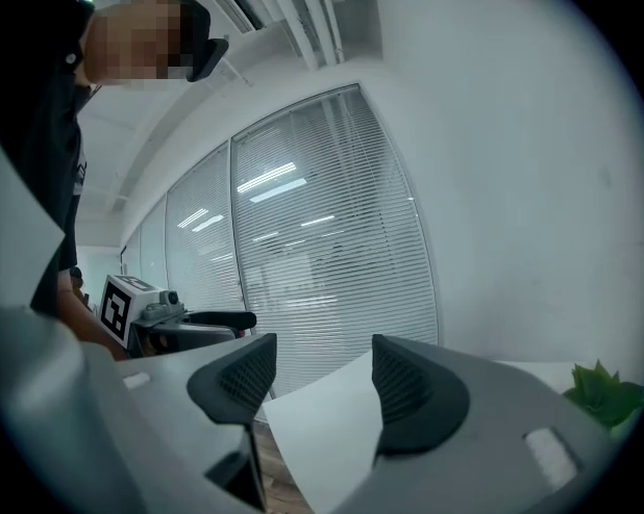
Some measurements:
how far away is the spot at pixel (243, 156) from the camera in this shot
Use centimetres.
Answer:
The spot at pixel (243, 156) sits about 99.9 centimetres away.
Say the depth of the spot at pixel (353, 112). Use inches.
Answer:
Depth: 31.3 inches.
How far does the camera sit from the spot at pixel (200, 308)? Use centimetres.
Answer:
Somewhere near 107.3 centimetres.
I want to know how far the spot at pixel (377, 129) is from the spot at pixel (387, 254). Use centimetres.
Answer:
Straight line: 75.0 centimetres.
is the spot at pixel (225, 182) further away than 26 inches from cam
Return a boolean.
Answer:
true
